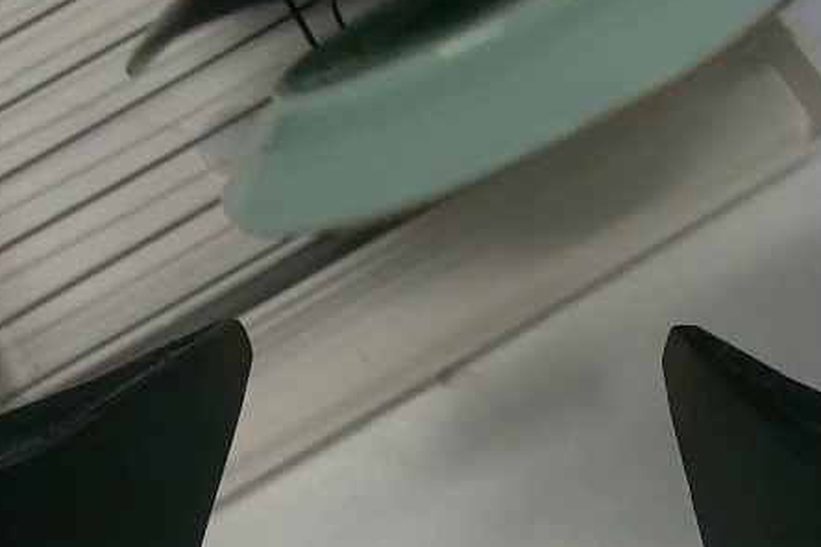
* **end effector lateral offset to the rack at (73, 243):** left 19 cm
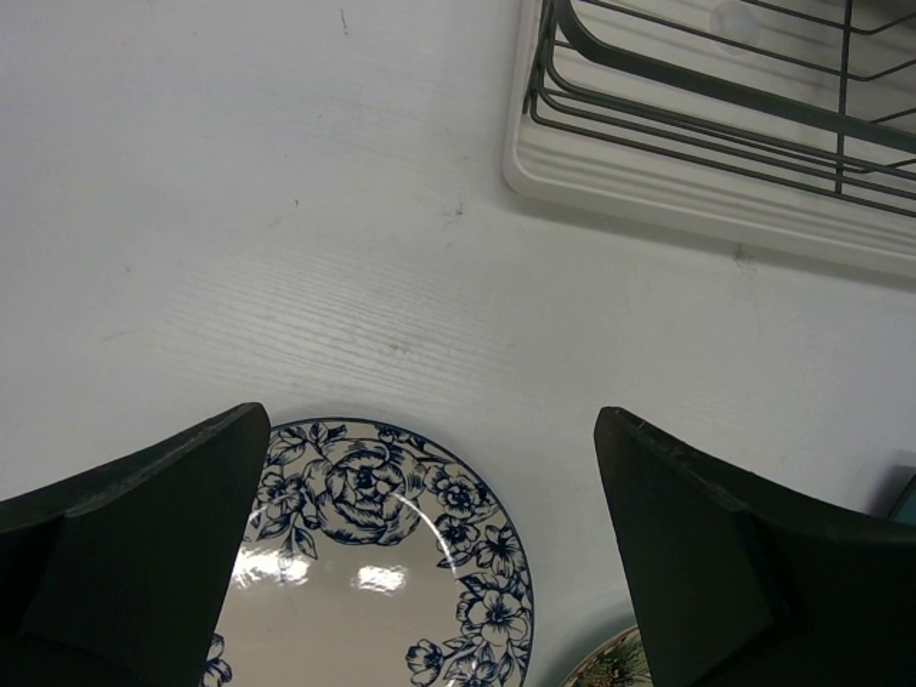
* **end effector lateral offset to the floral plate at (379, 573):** left 3 cm
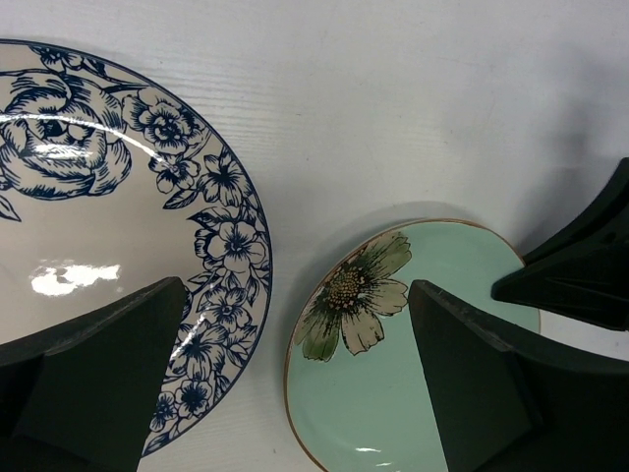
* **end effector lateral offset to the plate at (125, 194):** left 9 cm
